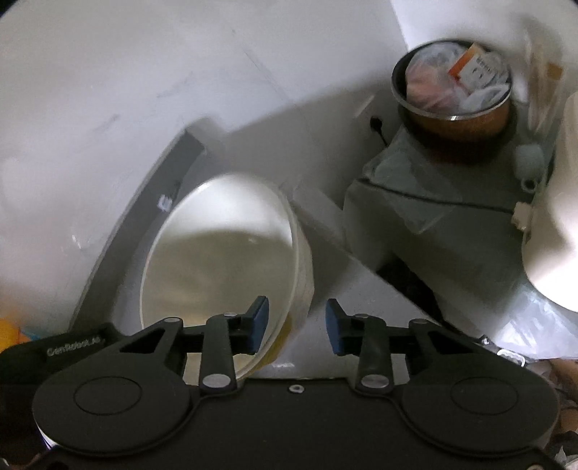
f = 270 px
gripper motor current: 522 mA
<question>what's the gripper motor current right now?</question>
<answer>522 mA</answer>
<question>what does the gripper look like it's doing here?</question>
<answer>it seems to be reaching toward or handling a white, round, hollow object.</answer>
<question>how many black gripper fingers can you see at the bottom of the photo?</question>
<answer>two</answer>
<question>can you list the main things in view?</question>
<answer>a black gripper, a white hollow round object, a brown round bin with trash, a dark cable, a clear plastic bag</answer>
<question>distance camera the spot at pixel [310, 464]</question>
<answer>3.3 centimeters</answer>
